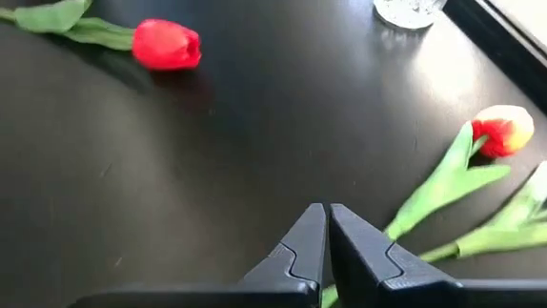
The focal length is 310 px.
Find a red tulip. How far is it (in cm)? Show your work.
Pixel: (166, 42)
Opposite edges: (132, 44), (199, 44)
Apparent size = 199 - 132 = 67 px
Actual size ~ 4.4 cm
Depth = focal length * actual size / apparent size = 310 * 4.4 / 67 = 20.4 cm
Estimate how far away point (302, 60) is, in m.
0.253
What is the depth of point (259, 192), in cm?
19.8
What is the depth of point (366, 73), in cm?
25.4
